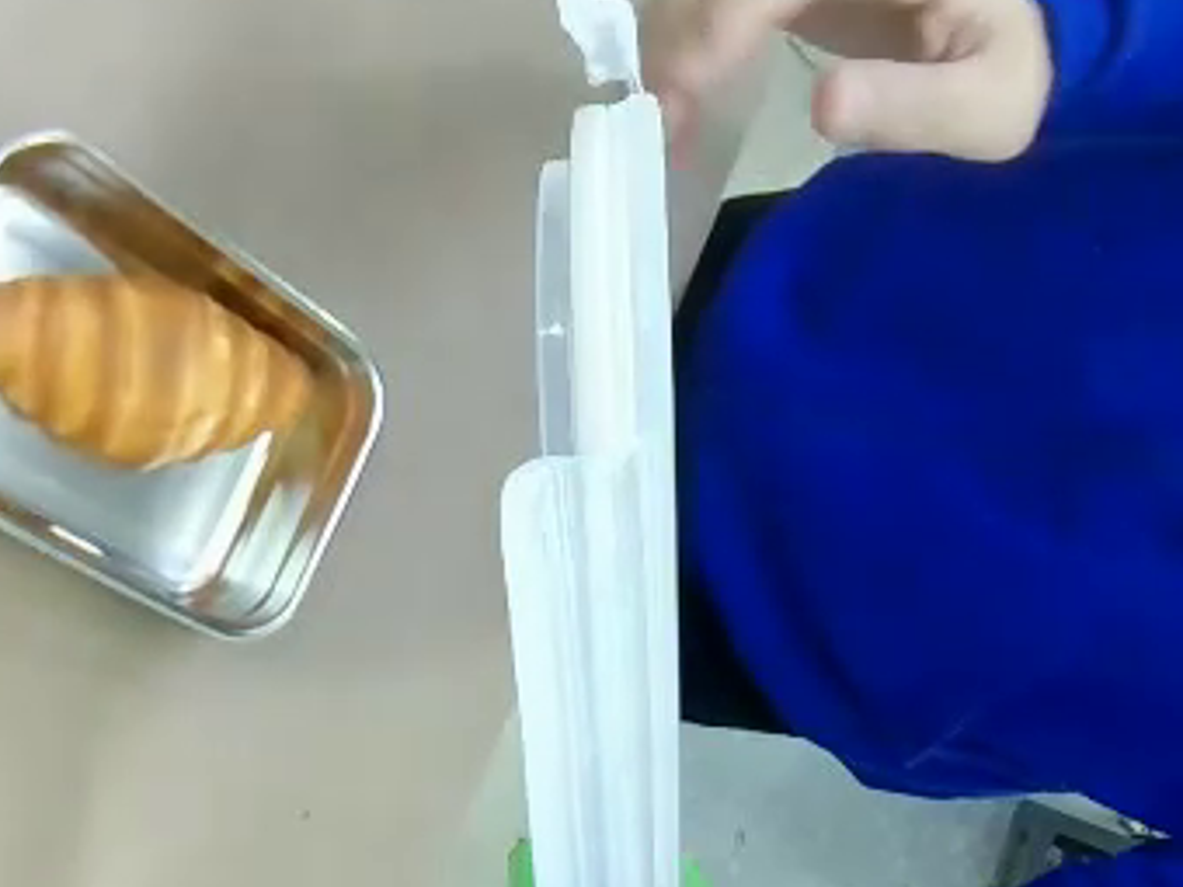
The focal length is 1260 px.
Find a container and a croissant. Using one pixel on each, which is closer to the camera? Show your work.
Container: pixel (210, 540), depth ≈ 50.7 cm
Croissant: pixel (140, 373), depth ≈ 43.3 cm
Comparison: 43.3 < 50.7
Closer to the camera: croissant
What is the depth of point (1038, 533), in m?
0.50
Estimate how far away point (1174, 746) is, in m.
0.47
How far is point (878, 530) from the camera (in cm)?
56.2
